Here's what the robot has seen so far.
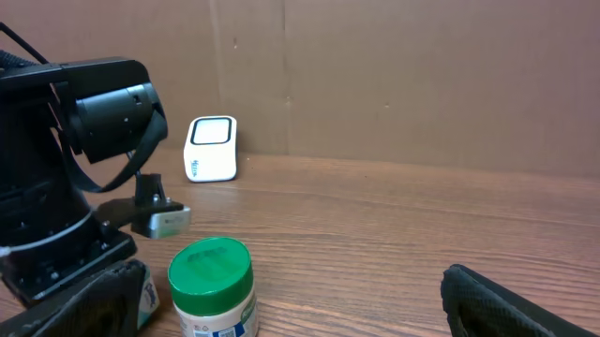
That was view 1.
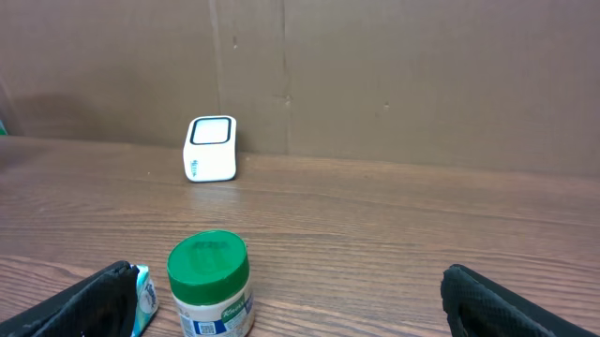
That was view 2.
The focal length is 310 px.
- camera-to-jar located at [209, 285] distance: 22.7 centimetres.
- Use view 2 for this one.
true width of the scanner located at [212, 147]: 9.2 centimetres.
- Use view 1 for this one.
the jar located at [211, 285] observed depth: 22.6 centimetres.
